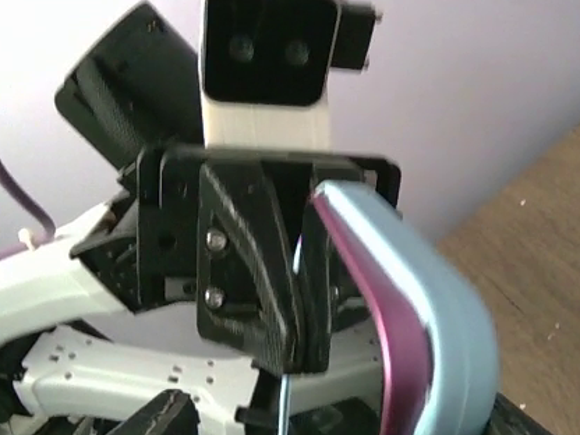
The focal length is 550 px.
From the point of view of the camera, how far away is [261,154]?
19.7 centimetres

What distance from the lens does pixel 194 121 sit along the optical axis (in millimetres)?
257

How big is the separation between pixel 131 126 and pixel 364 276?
0.620 feet

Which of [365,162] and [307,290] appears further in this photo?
[365,162]

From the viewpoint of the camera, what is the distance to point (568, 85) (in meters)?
0.683

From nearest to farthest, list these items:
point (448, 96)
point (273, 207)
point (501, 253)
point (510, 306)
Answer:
point (273, 207) < point (510, 306) < point (501, 253) < point (448, 96)

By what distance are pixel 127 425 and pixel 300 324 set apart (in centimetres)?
6.2

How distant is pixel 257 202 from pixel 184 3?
50.1cm

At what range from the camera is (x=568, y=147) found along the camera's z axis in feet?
2.029

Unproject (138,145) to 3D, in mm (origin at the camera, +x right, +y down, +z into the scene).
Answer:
(-69, -33, 253)

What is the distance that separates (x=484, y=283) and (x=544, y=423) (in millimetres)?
182

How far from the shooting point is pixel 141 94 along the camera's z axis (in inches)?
9.88

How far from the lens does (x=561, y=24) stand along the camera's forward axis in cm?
65.4

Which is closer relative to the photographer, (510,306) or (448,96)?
(510,306)

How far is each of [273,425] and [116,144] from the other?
0.248 meters

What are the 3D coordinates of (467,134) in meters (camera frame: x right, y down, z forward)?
(0.231, -0.108, 0.694)

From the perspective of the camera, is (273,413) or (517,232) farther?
(517,232)

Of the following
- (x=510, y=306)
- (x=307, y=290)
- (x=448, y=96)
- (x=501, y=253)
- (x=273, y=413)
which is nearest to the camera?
(x=307, y=290)

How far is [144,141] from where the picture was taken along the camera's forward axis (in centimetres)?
25.2

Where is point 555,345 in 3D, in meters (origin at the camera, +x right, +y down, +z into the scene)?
(0.225, 0.108, 0.444)

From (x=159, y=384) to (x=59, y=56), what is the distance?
38.6 centimetres

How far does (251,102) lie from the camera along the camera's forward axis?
19.5 cm

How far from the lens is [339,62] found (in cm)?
19.1
